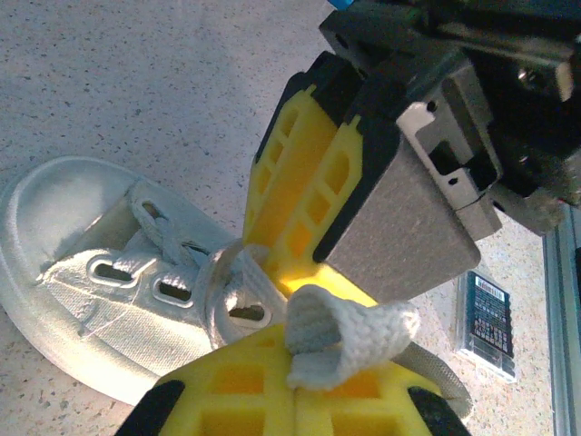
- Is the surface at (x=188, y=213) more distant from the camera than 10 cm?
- Yes
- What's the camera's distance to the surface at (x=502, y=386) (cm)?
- 28.4 cm
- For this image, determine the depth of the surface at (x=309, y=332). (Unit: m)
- 0.068 m
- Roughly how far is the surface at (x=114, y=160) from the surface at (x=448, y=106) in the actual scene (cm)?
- 22.7 cm
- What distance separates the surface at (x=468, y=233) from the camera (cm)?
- 11.0 cm
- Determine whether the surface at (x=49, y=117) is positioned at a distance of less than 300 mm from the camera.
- Yes
